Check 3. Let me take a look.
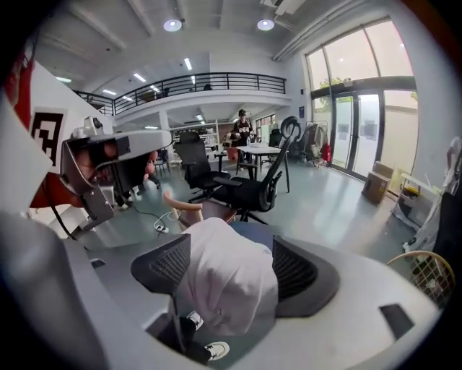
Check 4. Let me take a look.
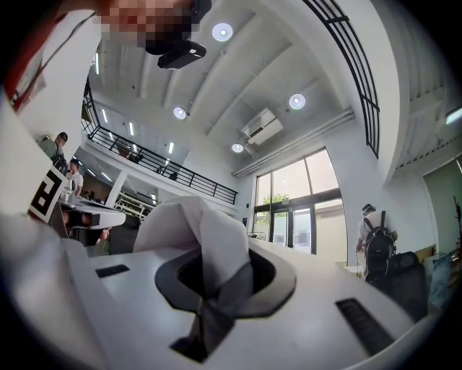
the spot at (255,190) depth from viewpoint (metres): 5.11
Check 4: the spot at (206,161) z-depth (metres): 5.47
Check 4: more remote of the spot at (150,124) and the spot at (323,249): spot at (150,124)
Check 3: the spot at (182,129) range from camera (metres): 4.03
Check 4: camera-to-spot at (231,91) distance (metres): 3.49
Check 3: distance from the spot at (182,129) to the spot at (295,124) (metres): 4.58
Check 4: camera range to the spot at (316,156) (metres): 3.29
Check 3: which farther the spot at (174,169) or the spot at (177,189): spot at (174,169)
